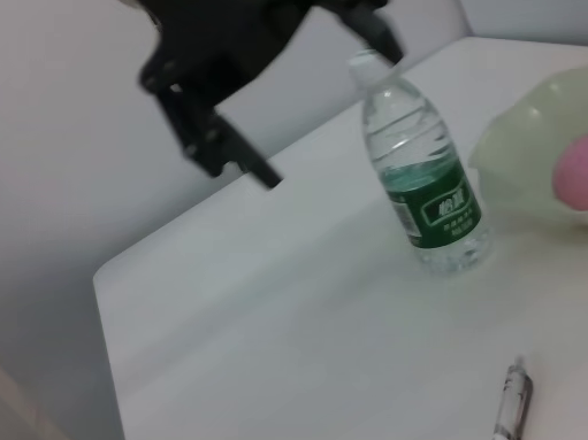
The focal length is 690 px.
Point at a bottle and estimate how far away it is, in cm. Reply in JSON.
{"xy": [412, 153], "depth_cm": 48.6}
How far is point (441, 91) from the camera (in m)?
0.854
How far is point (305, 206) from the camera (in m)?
0.759
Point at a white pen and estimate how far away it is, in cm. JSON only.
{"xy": [517, 388], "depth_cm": 40.1}
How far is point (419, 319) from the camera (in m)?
0.506
